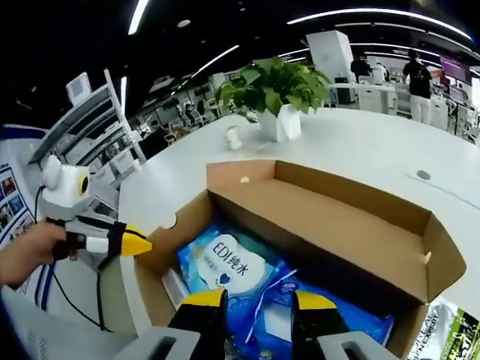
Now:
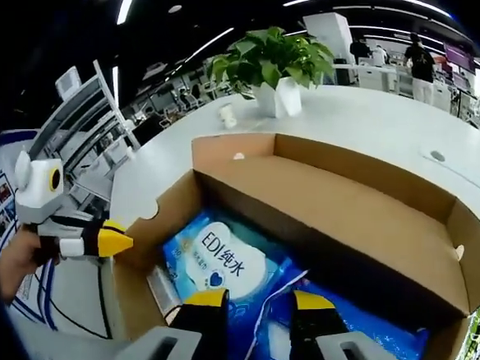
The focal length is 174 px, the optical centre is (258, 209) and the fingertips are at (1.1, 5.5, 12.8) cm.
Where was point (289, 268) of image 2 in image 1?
[283, 268]
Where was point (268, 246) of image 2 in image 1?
[267, 253]
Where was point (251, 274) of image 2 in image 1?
[253, 274]
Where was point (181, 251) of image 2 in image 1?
[193, 256]
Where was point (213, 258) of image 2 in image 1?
[222, 262]
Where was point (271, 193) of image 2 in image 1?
[271, 212]
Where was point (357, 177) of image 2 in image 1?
[344, 199]
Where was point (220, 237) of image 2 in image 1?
[229, 246]
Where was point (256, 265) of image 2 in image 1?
[257, 267]
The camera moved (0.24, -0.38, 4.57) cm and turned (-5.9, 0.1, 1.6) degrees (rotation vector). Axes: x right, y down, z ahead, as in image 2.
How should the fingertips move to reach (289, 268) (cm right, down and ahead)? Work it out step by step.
In image 1: (283, 268)
Lens distortion: small
Corrected for the turn = (283, 268) rotated by (5.9, -0.1, -1.6) degrees = (283, 248)
Parallax in y = 248 - 268 = -20 px
Pixels from centre = 248 - 209 = 39 px
Depth = (focal length * move down - pixels from centre * move ahead) / parallax = (174 * (-0.38) - 39 * 4.57) / (-20) = (-66.12 - 178.23) / (-20) = -244.35 / (-20) = 12.2 cm
Right of the camera: about 2.3 cm
Down from the camera: about 4.4 cm
Offset = (right, down, depth) - fingertips = (2.3, 4.4, 12.2) - (1.1, 5.5, 12.8) = (1.2, -1.1, -0.6) cm
Between the fingers? maybe
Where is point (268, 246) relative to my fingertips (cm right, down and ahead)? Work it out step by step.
In image 1: (267, 253)
Lens distortion: small
Corrected for the turn = (267, 253) rotated by (5.9, -0.1, -1.6) degrees = (267, 234)
Parallax in y = 234 - 246 = -12 px
Pixels from centre = 234 - 209 = 25 px
Depth = (focal length * move down - pixels from centre * move ahead) / parallax = (174 * (-0.38) - 25 * 4.57) / (-12) = (-66.12 - 114.25) / (-12) = -180.37 / (-12) = 15.0 cm
Right of the camera = (x - centre x) * depth / focal length = (268 - 258) * 15.0 / 174 = 0.9 cm
Down from the camera = (y - centre y) * depth / focal length = (246 - 209) * 15.0 / 174 = 3.2 cm
Offset = (right, down, depth) - fingertips = (0.9, 3.2, 15.0) - (1.1, 5.5, 12.8) = (-0.2, -2.3, 2.2) cm
Between the fingers? no
